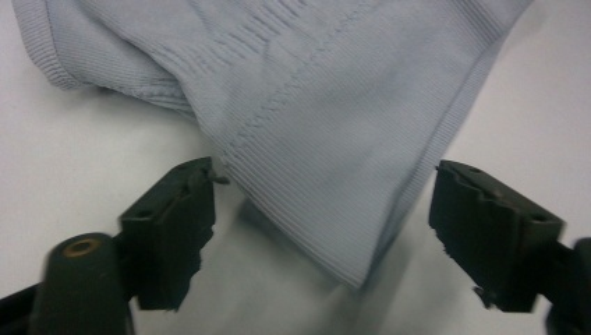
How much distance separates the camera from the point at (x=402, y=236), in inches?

4.5

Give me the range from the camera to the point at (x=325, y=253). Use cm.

9.7

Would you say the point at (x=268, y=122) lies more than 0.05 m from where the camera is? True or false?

true

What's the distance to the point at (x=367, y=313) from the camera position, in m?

0.104

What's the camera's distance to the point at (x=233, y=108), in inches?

3.9

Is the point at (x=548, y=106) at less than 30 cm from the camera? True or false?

true

